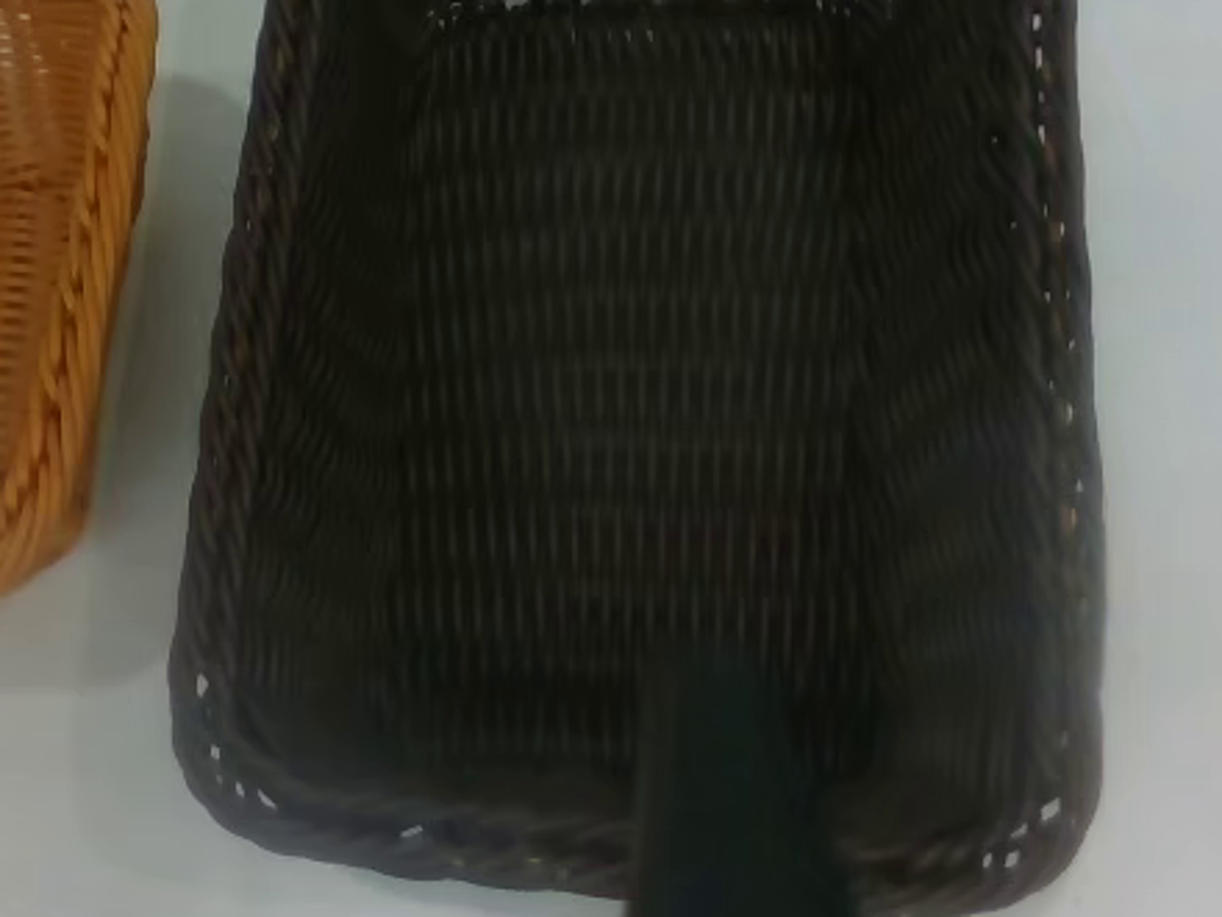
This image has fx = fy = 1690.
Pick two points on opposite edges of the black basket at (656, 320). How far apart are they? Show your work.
Real span ≈ 20.0 cm
Edges: (222, 303), (1086, 320)
Apparent span = √((1086 - 222)² + (320 - 303)²) = 864 px
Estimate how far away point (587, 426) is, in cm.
47.5
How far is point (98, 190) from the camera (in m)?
0.458
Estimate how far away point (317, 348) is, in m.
0.435
